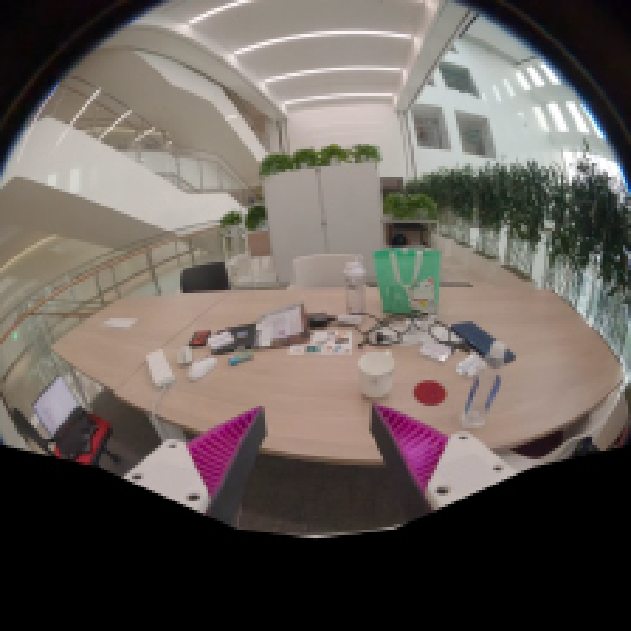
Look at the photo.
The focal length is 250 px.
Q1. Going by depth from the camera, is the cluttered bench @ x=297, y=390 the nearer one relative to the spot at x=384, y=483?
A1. Yes.

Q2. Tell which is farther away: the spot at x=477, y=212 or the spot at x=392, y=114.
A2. The spot at x=392, y=114, by depth.

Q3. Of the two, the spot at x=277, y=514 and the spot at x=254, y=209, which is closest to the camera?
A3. The spot at x=277, y=514 is closer to the camera.

